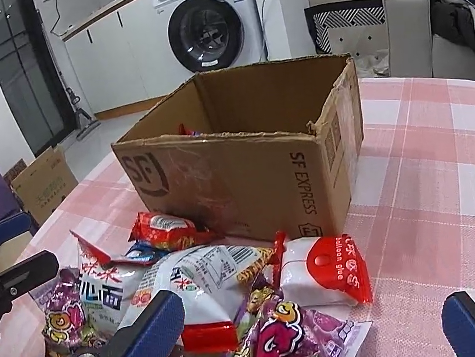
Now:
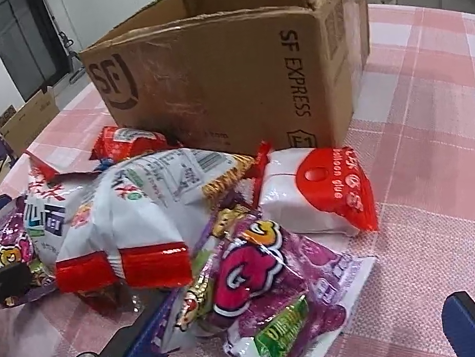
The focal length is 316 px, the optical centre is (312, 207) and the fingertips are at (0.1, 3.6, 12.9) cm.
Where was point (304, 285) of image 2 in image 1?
[317, 348]
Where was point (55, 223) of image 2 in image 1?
[113, 300]
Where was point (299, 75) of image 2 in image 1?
[306, 184]
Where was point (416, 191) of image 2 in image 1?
[403, 266]
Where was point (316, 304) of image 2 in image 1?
out of view
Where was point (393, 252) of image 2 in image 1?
[385, 316]
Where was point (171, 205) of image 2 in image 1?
[215, 291]
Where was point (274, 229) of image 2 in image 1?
[294, 309]
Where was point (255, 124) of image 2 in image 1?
[272, 219]
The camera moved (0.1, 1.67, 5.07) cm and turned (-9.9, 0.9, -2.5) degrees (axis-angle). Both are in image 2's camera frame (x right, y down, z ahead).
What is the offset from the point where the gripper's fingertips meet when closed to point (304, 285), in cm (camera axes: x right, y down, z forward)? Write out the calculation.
Match in image 1: (317, 348)
Lens distortion: too large to triangulate
Depth ≈ 11.2 cm
Right of the camera = (x − centre x) × depth / focal length = (304 − 312) × 11.2 / 316 = -0.3 cm
Down from the camera = (y − centre y) × depth / focal length = (285 − 207) × 11.2 / 316 = 2.8 cm
From the fingertips = (right, down, depth) − fingertips = (-0.3, 2.8, 11.2) − (0.1, 3.6, 12.9) = (-0.4, -0.8, -1.7) cm
If I closed now, would that point be between the fingertips? maybe
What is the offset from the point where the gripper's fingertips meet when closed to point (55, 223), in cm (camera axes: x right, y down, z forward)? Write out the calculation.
Match in image 1: (113, 300)
Lens distortion: too large to triangulate
Depth ≈ 12.6 cm
Right of the camera ≈ -13.7 cm
Down from the camera ≈ 0.8 cm
From the fingertips = (right, down, depth) − fingertips = (-13.7, 0.8, 12.6) − (0.1, 3.6, 12.9) = (-13.8, -2.8, -0.3) cm
If I closed now, would that point be between the fingertips? no
